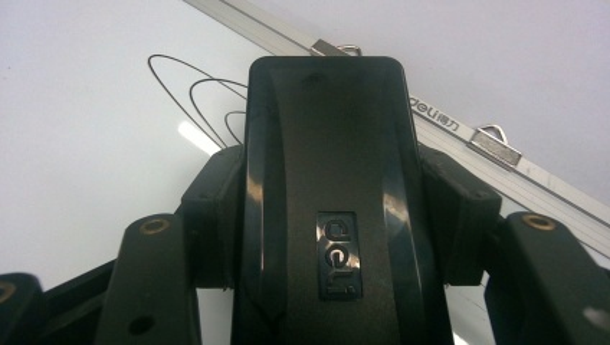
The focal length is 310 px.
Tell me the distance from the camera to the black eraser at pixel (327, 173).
around 85 mm
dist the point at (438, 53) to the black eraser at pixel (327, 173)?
around 104 mm
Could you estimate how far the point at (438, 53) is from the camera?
around 149 mm
